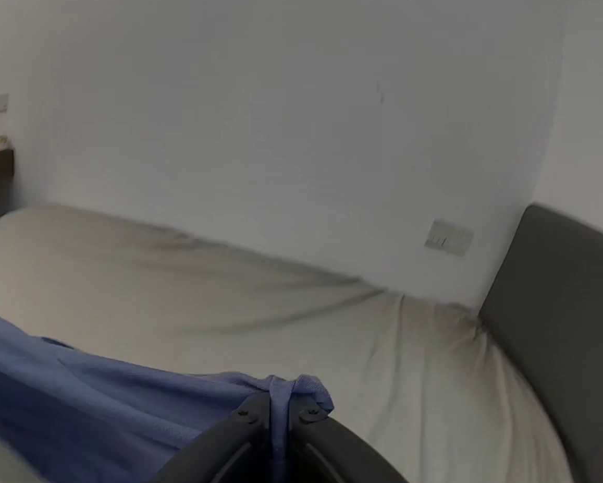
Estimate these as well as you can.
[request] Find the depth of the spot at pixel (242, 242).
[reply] 1062 millimetres.
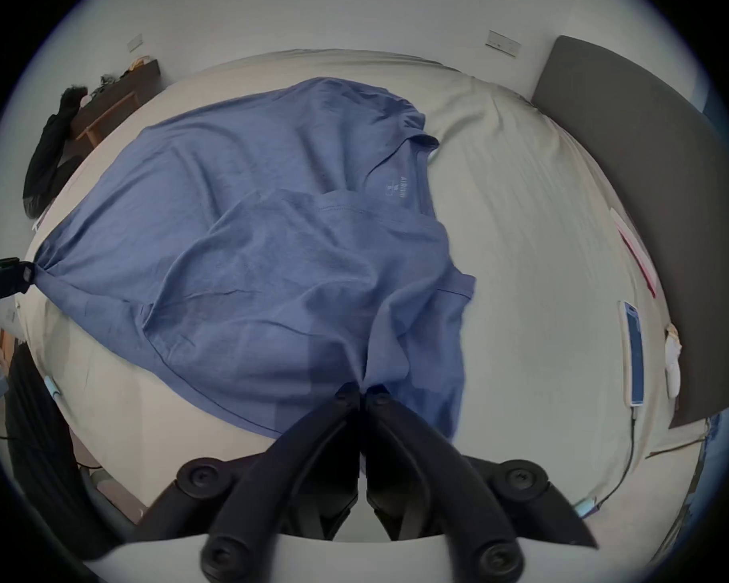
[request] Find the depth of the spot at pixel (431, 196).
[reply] 215 millimetres.
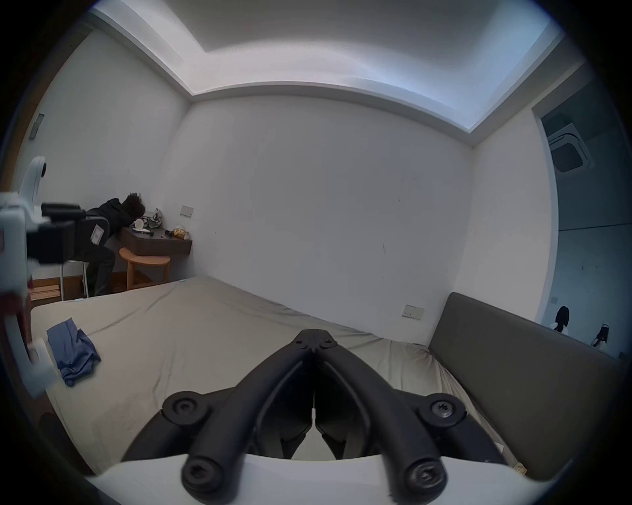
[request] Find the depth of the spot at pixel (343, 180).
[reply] 1345 millimetres.
